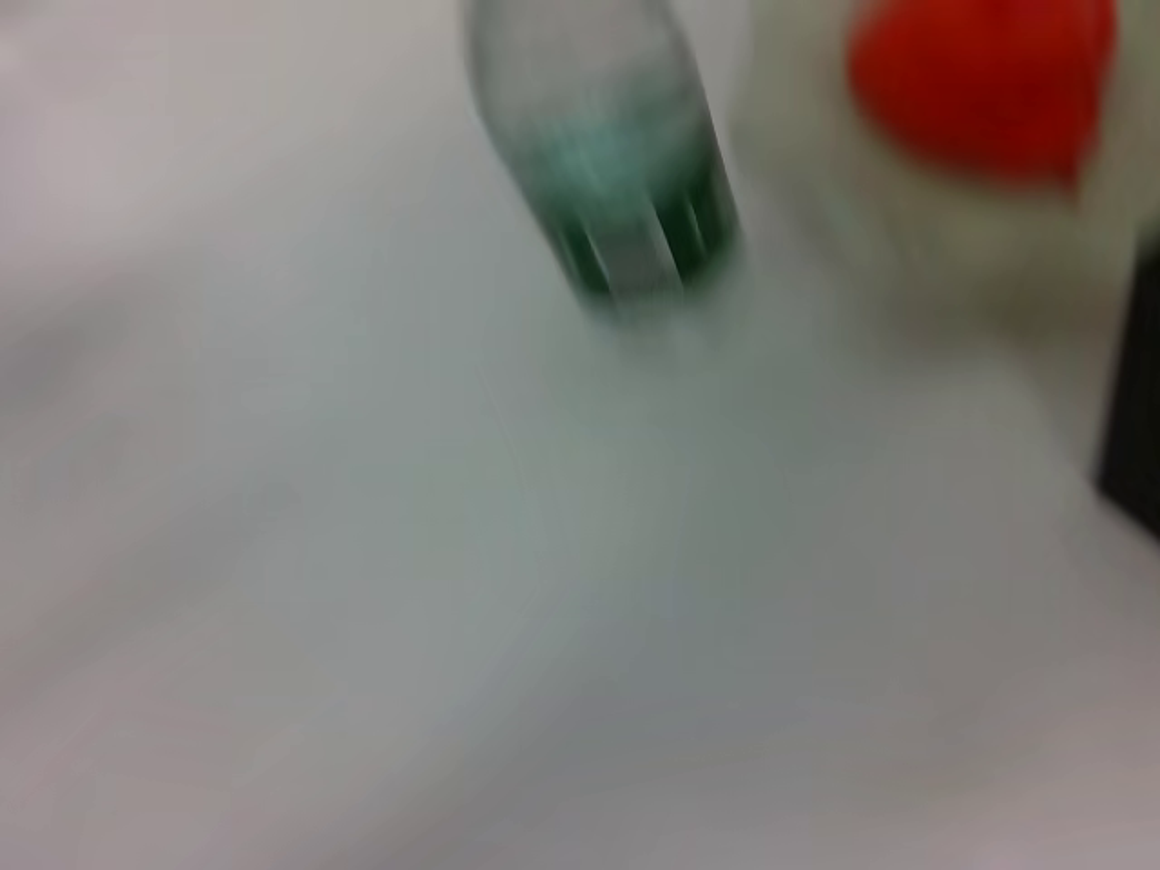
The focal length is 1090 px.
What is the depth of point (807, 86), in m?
0.370
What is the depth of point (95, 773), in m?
0.336
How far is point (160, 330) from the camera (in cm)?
43.8
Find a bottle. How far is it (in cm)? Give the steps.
Pixel: (589, 95)
Edge pixels: (509, 165), (706, 112)
Size in the image = sqrt((706 - 509)^2 + (165 - 112)^2) = 204 px
Real size: about 5.8 cm
Depth = focal length * real size / size in the image = 1090 * 5.8 / 204 = 31.0 cm
